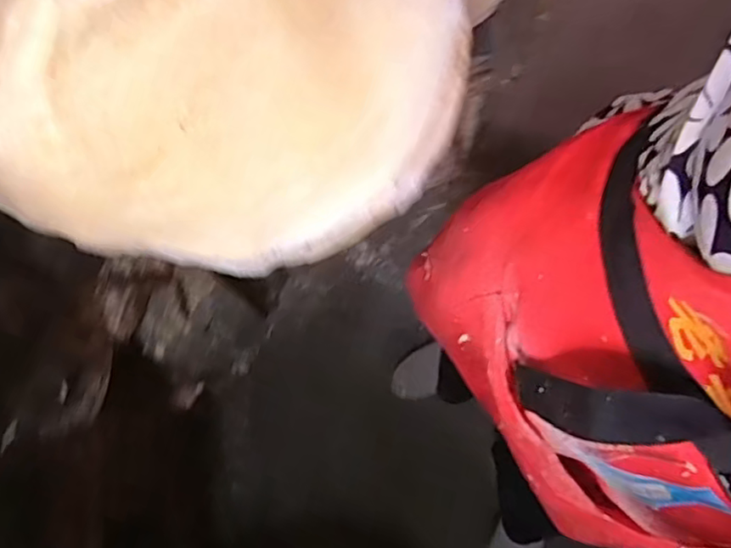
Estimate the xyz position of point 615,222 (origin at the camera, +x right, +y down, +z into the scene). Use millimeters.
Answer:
(151, -35, 403)

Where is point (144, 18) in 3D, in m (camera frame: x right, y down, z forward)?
(-0.148, -0.172, 0.356)

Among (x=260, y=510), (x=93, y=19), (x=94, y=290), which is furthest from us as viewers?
(x=260, y=510)

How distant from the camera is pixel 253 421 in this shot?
1.379 m

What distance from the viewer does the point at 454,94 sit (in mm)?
492

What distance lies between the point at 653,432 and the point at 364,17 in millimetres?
313

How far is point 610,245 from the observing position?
1.325 feet

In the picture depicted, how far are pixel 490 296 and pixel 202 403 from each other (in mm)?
1090

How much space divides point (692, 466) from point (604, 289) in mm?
109

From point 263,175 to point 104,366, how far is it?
57.8 cm

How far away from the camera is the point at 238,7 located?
37.7cm

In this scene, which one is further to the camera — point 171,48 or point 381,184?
point 381,184

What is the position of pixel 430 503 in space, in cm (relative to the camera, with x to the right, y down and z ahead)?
(12.5, 49.7, 138.0)

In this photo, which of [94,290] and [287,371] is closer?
[94,290]

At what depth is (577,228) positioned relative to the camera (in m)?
0.426

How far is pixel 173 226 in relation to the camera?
526 mm

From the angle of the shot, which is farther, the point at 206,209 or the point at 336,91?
the point at 206,209

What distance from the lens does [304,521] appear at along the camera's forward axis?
1.326 meters

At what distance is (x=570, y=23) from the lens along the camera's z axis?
172.2 cm

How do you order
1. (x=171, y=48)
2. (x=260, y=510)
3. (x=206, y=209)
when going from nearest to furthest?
(x=171, y=48), (x=206, y=209), (x=260, y=510)

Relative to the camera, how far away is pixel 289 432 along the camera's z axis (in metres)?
1.388

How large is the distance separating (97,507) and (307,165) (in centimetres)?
94.8

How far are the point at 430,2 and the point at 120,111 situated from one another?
241 mm
